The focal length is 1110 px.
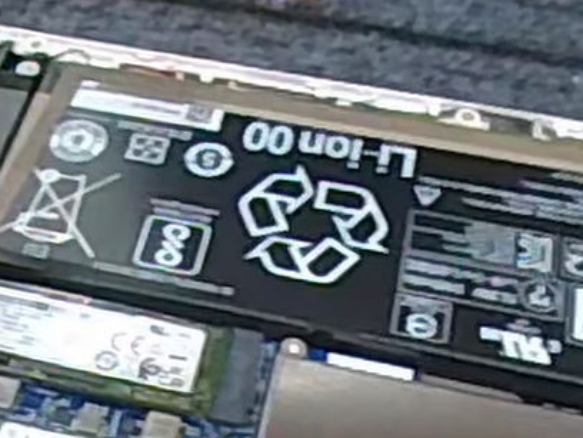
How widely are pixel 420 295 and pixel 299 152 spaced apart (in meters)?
0.05

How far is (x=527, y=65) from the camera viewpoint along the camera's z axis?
316mm

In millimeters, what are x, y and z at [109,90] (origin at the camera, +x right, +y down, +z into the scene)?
(-45, -31, 271)

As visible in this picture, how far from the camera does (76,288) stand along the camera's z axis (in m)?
0.23

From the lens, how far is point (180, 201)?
0.25 m

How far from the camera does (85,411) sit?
0.22 meters

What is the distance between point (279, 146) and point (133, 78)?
0.04 metres

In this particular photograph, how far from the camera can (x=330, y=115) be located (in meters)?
0.27

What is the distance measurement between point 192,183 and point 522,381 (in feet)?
0.27

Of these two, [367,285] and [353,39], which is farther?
[353,39]

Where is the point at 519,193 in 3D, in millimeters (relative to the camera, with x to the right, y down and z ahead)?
(50, -5, 259)

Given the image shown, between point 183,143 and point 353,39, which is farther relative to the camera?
point 353,39

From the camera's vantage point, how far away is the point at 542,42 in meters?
0.32

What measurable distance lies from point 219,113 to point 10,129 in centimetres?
5.0

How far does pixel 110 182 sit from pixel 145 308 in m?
0.04

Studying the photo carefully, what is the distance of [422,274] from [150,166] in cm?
6.6

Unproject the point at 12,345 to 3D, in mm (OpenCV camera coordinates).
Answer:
(-58, 26, 223)

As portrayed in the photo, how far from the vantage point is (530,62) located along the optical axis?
1.039 ft

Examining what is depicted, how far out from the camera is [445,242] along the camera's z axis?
248 mm

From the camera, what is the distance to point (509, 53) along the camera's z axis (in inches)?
12.54

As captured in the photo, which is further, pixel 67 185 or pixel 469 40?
pixel 469 40
